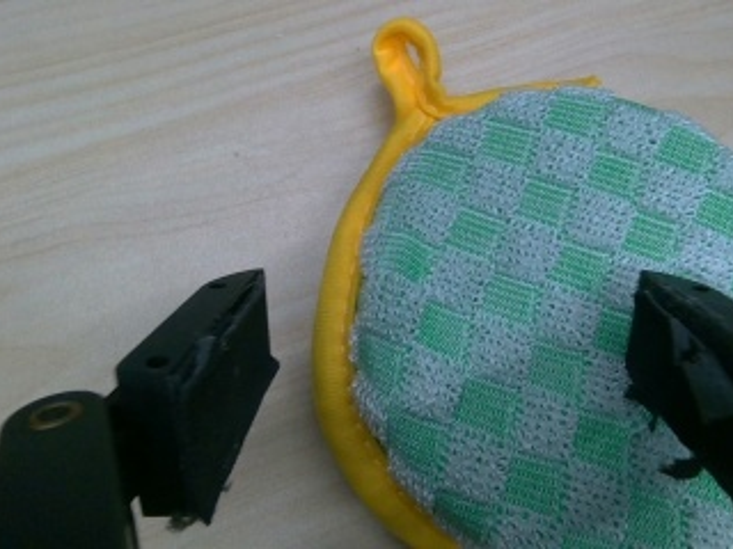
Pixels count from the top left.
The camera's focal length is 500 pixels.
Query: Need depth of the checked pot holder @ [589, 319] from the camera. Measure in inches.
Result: Approximately 4.1 in.
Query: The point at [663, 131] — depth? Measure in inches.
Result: Approximately 4.4 in.
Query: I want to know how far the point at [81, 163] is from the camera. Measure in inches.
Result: Approximately 5.6 in.
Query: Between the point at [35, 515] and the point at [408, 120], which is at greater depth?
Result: The point at [408, 120].
